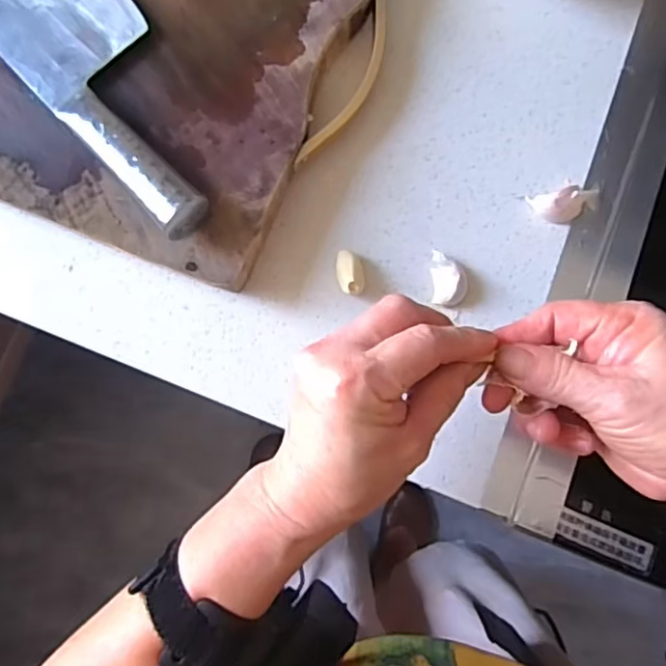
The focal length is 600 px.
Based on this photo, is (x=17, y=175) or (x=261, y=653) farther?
(x=17, y=175)

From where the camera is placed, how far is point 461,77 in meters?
0.404

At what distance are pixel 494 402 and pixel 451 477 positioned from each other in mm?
105

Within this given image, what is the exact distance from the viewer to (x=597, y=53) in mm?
401

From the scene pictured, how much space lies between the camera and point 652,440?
0.816 feet

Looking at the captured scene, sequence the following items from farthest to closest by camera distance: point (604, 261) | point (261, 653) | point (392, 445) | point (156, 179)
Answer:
point (604, 261)
point (156, 179)
point (261, 653)
point (392, 445)

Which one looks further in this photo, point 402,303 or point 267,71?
point 267,71

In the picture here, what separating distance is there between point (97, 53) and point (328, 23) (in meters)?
0.145

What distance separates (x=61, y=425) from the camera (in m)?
1.103

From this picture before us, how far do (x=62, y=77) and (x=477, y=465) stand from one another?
34.9cm

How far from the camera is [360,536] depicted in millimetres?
907

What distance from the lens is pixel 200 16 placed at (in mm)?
371

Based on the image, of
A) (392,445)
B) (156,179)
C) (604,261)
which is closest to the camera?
(392,445)

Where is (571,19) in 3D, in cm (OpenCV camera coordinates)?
(16.4, -21.5, 40.5)

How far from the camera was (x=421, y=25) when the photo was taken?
0.409 m

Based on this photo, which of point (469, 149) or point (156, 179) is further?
point (469, 149)

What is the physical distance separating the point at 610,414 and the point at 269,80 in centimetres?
27.2

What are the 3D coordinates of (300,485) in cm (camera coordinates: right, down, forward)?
(-1.4, 6.5, 26.1)

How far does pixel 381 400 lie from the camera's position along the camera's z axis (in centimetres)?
24.6

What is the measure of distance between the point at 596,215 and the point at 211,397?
0.901ft

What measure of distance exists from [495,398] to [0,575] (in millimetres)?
1117

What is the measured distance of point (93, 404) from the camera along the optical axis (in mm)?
1131

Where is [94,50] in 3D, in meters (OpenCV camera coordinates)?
(-0.147, -0.175, 0.363)
